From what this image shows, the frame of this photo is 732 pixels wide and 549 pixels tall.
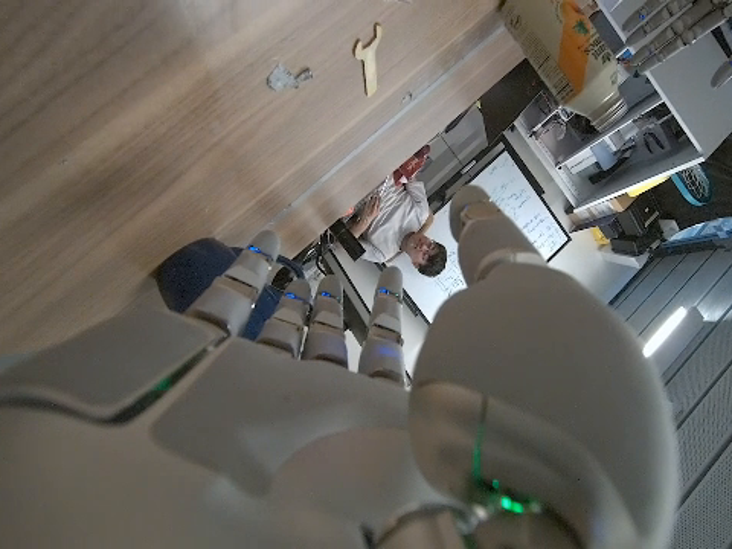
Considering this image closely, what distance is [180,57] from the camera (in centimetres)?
16.7

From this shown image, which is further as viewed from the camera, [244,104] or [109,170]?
[244,104]

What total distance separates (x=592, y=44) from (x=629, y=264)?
2664 mm

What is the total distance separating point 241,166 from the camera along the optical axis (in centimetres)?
27.9

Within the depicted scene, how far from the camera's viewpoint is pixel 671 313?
2.002 metres

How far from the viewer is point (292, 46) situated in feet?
0.687

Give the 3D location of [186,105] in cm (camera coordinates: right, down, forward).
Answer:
(-9.4, -8.3, 19.2)

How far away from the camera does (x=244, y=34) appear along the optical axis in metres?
0.180

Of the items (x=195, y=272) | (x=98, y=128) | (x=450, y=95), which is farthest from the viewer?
(x=450, y=95)

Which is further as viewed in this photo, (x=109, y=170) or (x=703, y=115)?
(x=703, y=115)

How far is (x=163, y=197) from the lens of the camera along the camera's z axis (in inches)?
9.57

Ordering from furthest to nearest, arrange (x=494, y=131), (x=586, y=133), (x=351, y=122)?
(x=586, y=133) → (x=494, y=131) → (x=351, y=122)

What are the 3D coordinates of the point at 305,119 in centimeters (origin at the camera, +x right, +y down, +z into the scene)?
(-4.8, -11.8, 29.0)

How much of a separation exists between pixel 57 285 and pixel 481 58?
555mm

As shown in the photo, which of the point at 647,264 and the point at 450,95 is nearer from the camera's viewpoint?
the point at 450,95

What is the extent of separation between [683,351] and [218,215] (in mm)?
2410

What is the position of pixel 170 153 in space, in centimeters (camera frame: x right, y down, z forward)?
(-11.3, -6.5, 21.2)

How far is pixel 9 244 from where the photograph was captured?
18.8 cm

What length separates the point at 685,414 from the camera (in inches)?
57.32

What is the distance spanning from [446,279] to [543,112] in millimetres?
1343

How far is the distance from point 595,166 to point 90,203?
279.0 centimetres

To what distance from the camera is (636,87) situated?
1803mm

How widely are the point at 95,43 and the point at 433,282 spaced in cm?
218.3
